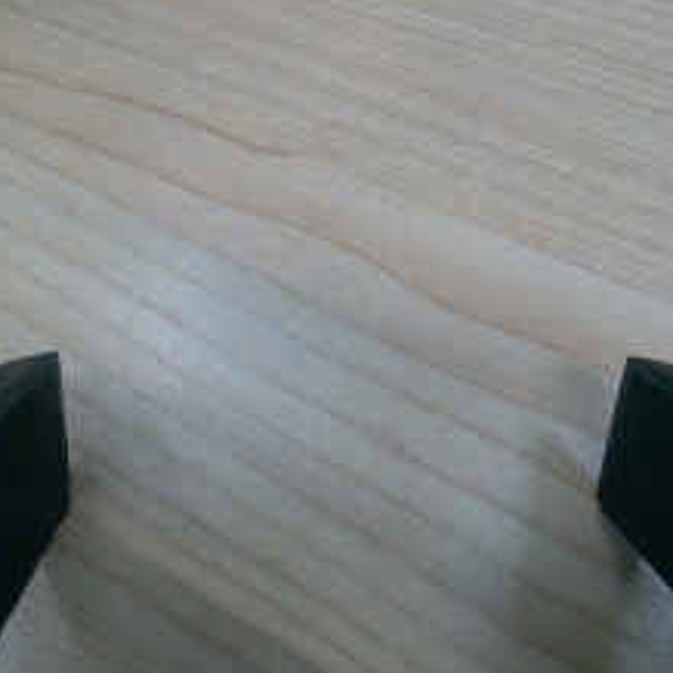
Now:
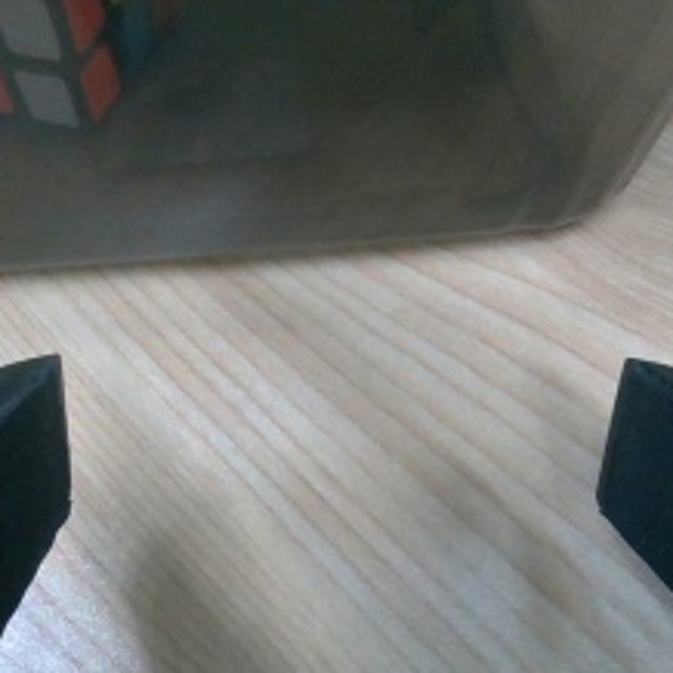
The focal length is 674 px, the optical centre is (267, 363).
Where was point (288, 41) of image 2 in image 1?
out of view
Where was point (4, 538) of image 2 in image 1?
on the gripper
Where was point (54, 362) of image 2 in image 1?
on the gripper
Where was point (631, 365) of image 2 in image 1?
on the gripper
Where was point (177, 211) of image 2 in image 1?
out of view
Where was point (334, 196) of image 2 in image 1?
out of view
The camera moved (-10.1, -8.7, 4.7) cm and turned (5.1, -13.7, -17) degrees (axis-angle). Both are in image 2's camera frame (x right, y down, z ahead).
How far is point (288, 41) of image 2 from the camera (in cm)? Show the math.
Same point in image 1: out of view, so can't triangulate
Estimated depth ≈ 10.0 cm
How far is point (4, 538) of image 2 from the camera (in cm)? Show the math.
Same point in image 1: it moves with the camera, so can't triangulate
Estimated depth ≈ 7.2 cm
